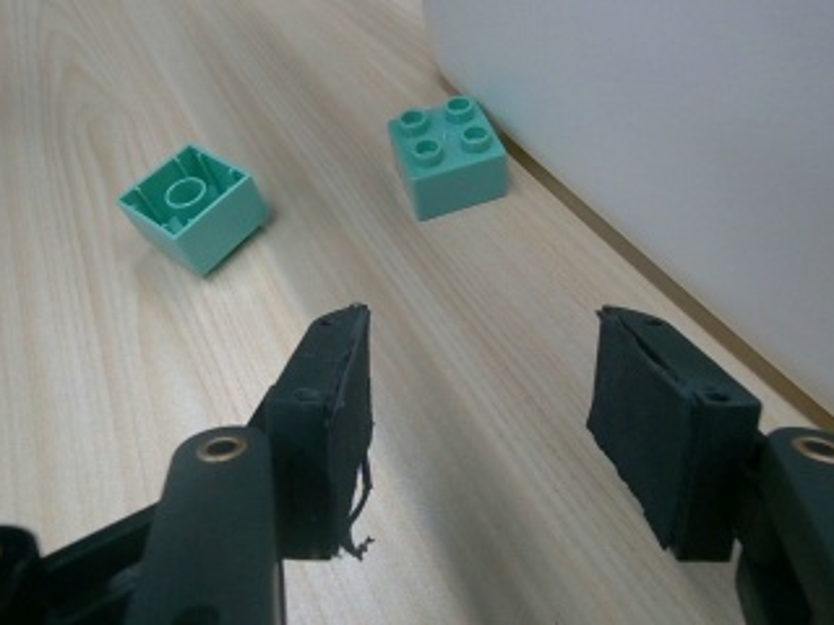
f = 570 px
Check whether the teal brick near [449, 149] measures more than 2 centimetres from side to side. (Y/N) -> Y
